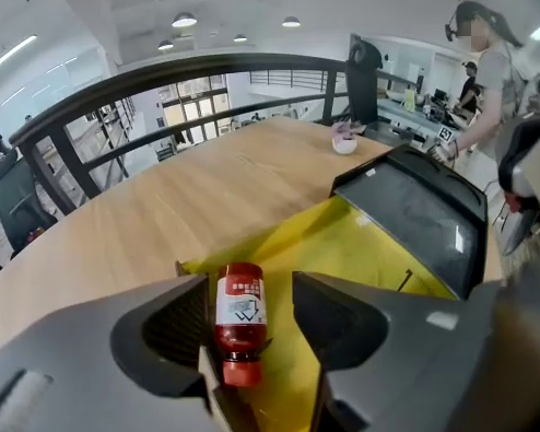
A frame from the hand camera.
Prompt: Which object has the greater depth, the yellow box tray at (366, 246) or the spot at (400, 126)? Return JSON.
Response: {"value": "spot at (400, 126)"}

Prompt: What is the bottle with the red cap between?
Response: The gripper's two dark fingers

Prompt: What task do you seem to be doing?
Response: I seem to be picking up or putting down a red bottle with the gripper.

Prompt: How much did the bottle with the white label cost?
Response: I can't tell what the bottle cost from this photo.

